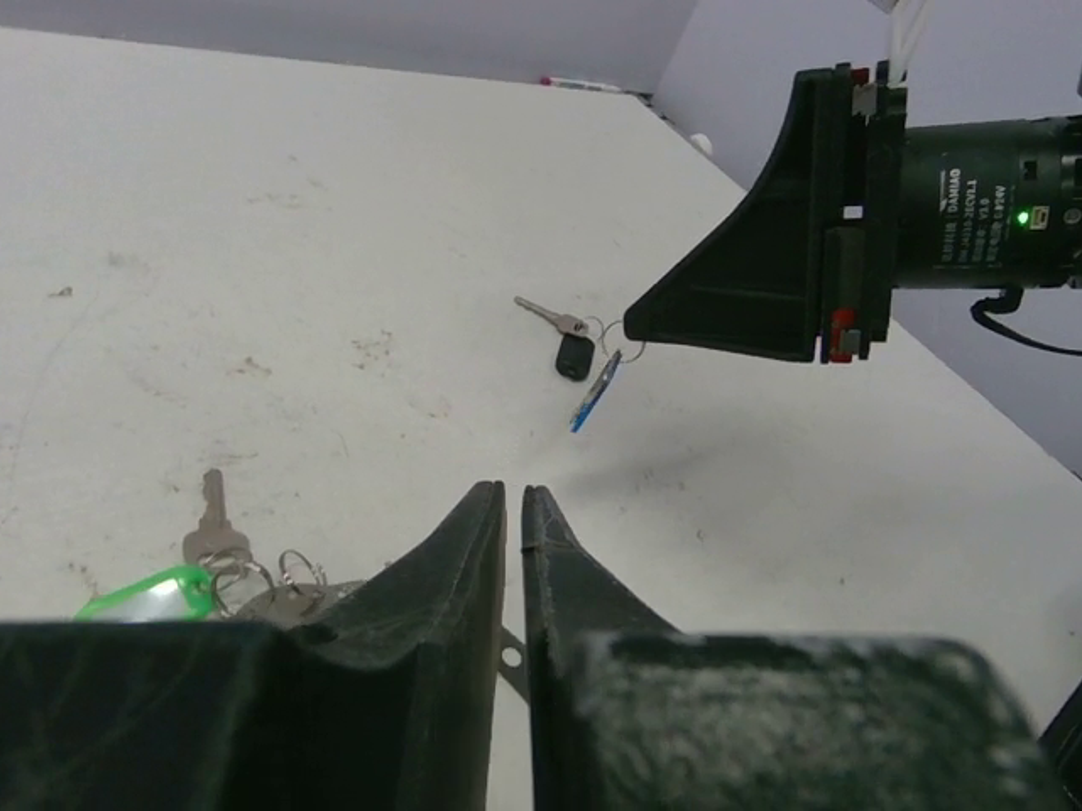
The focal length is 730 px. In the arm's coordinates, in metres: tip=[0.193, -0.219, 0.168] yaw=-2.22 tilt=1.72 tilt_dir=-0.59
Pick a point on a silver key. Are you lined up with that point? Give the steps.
Silver key: at (217, 541)
Spot straight below the gripper: (355, 786)
Offset right in the image ≈ -0.073 m
Offset up in the image ≈ 0.083 m
Image right, in the arm's axes = (cos(yaw), sin(yaw)) = (cos(-2.22), sin(-2.22)) = (-0.605, -0.797)
Image up, in the arm's axes = (-sin(yaw), cos(yaw)) = (0.797, -0.605)
Move = offset right * image right + offset up * image up = -0.073 * (-0.605, -0.797) + 0.083 * (0.797, -0.605) = (0.110, 0.008) m
New position = tip + move = (0.193, -0.219) + (0.110, 0.008) = (0.303, -0.211) m
Distance to move = sqrt(0.110^2 + 0.008^2) = 0.110 m
Lined up (within 0.02 m)? 0.110 >= 0.02, so no
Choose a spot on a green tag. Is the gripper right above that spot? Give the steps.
Green tag: at (166, 595)
Spot straight below the gripper: (355, 786)
Offset right in the image ≈ -0.083 m
Offset up in the image ≈ 0.055 m
Image right, in the arm's axes = (cos(yaw), sin(yaw)) = (cos(-2.22), sin(-2.22)) = (-0.605, -0.797)
Image up, in the arm's axes = (-sin(yaw), cos(yaw)) = (0.797, -0.605)
Move = offset right * image right + offset up * image up = -0.083 * (-0.605, -0.797) + 0.055 * (0.797, -0.605) = (0.094, 0.033) m
New position = tip + move = (0.193, -0.219) + (0.094, 0.033) = (0.287, -0.186) m
Distance to move = sqrt(0.094^2 + 0.033^2) = 0.100 m
Lined up (within 0.02 m)? 0.100 >= 0.02, so no
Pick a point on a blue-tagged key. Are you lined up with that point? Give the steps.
Blue-tagged key: at (614, 362)
Spot straight below the gripper: (355, 786)
Offset right in the image ≈ 0.109 m
Offset up in the image ≈ 0.271 m
Image right, in the arm's axes = (cos(yaw), sin(yaw)) = (cos(-2.22), sin(-2.22)) = (-0.605, -0.797)
Image up, in the arm's axes = (-sin(yaw), cos(yaw)) = (0.797, -0.605)
Move = offset right * image right + offset up * image up = 0.109 * (-0.605, -0.797) + 0.271 * (0.797, -0.605) = (0.150, -0.251) m
New position = tip + move = (0.193, -0.219) + (0.150, -0.251) = (0.343, -0.470) m
Distance to move = sqrt(0.150^2 + (-0.251)^2) = 0.292 m
Lined up (within 0.02 m)? 0.292 >= 0.02, so no
